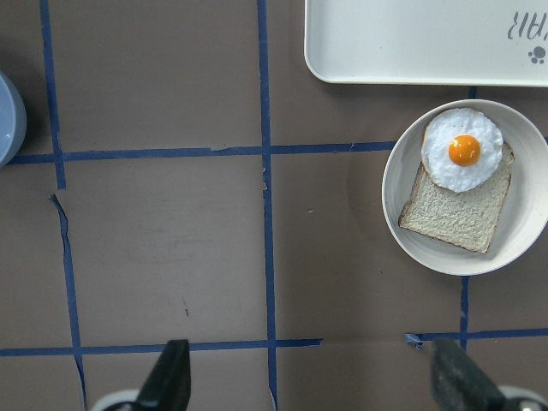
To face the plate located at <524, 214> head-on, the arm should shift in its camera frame up.
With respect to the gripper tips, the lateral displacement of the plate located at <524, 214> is 0.279 m right.
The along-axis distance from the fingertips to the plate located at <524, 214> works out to 0.315 m.
